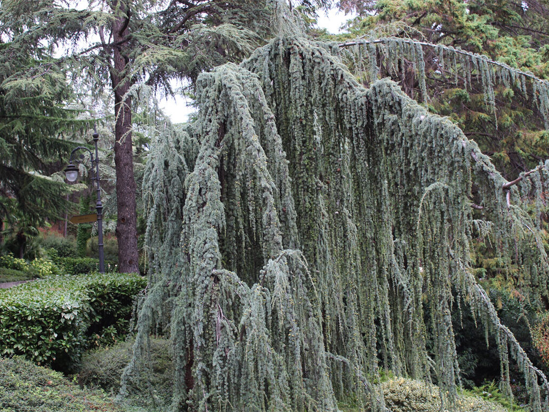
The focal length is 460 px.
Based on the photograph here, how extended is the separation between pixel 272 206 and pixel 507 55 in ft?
31.7

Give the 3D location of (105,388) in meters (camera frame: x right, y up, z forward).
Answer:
(-2.14, -2.30, 5.76)

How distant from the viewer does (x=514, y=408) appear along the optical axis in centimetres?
808

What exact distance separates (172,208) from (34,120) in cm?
1175

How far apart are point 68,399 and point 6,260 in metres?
15.0

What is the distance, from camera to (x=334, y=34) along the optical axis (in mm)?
12747

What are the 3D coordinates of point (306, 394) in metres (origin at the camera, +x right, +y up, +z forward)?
(0.21, -1.24, 3.04)

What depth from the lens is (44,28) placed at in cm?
1030

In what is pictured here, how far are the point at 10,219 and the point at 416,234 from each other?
16.6 m

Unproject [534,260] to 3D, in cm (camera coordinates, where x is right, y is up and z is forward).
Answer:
(150, -31, 271)

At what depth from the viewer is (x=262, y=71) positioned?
382 centimetres

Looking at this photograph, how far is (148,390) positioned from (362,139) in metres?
3.80

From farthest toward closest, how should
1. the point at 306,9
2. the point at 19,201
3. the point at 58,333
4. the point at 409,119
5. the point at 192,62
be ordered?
the point at 19,201, the point at 306,9, the point at 192,62, the point at 58,333, the point at 409,119

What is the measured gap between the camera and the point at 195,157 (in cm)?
398

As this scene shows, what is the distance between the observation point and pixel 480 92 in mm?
11550

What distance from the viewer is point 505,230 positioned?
263cm

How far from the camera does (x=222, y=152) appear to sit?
350 cm

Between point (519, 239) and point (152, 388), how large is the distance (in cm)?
344

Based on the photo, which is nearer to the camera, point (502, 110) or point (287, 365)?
point (287, 365)

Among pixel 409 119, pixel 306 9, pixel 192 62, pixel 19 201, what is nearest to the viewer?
pixel 409 119

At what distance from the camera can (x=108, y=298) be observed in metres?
7.26

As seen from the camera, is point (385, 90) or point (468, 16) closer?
point (385, 90)

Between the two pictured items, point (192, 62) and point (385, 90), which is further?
point (192, 62)
